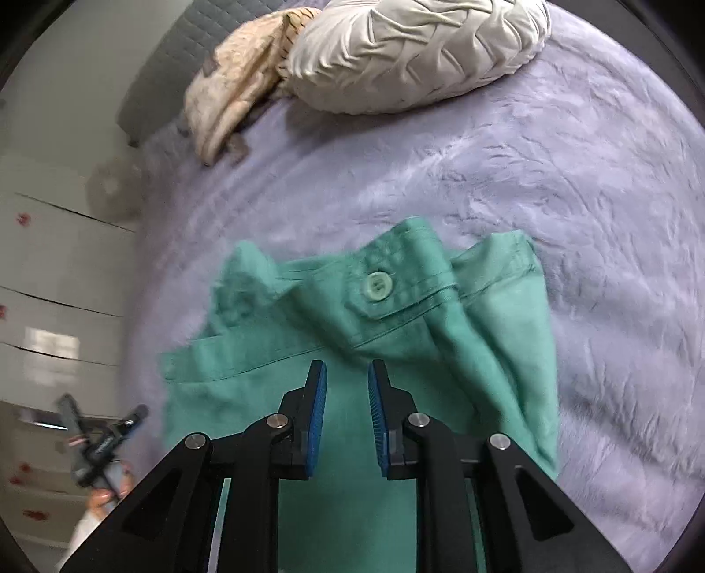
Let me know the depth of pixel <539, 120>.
about 147 millimetres
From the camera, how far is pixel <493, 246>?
about 139 millimetres
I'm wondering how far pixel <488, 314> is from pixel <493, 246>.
about 42 millimetres
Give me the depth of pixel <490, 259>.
about 137 millimetres
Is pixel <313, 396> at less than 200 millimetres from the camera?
yes
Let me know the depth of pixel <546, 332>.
about 114 millimetres
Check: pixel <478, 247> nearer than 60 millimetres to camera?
no
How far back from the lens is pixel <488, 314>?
about 127 millimetres
